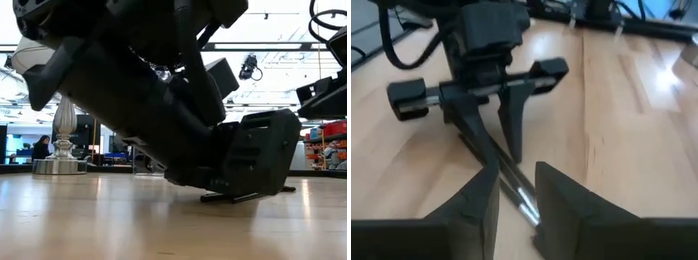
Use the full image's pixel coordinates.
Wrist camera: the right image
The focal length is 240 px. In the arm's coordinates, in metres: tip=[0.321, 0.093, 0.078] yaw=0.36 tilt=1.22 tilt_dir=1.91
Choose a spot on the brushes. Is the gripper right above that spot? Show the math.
Brushes: at (517, 190)
Going straight down, the gripper lands at: (502, 254)
Offset right in the image: about 0.014 m
Offset up in the image: about 0.055 m
Image right, in the arm's axes = (cos(yaw), sin(yaw)) = (cos(0.36), sin(0.36)) = (0.936, 0.352)
Image up, in the arm's axes = (-sin(yaw), cos(yaw)) = (-0.352, 0.936)
Move = offset right * image right + offset up * image up = 0.014 * (0.936, 0.352) + 0.055 * (-0.352, 0.936) = (-0.006, 0.056) m
Target = tip + move = (0.321, 0.093) + (-0.006, 0.056) = (0.315, 0.149) m
Distance to move = sqrt((-0.006)^2 + 0.056^2) = 0.056 m
Lined up (within 0.02 m)? 0.056 >= 0.02, so no
